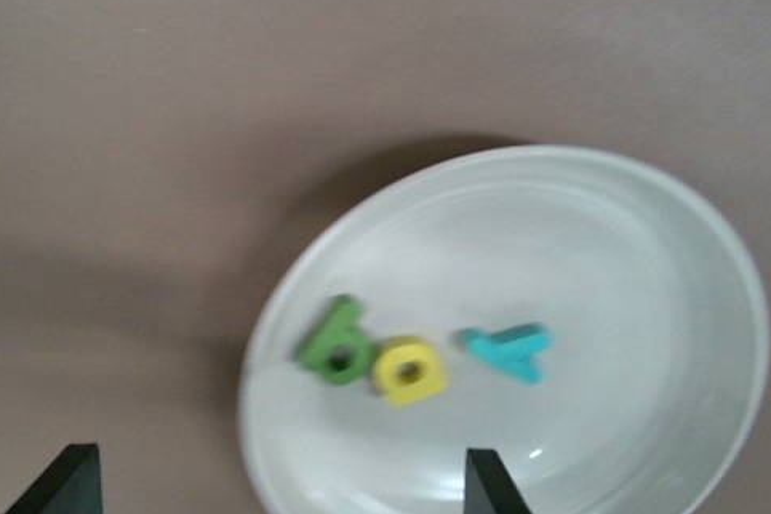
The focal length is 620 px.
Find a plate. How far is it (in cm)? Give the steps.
Position in the image: (645, 330)
Endpoints: (241, 435), (765, 305)
Size in pixels = sqrt((765 - 241)**2 + (435 - 305)**2) = 540 px
Physical size ~ 19.7 cm
Depth = focal length * physical size / size in pixels = 620 * 19.7 / 540 = 22.6 cm
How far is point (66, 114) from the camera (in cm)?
21.0
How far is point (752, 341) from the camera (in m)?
0.231
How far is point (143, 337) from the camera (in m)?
0.239
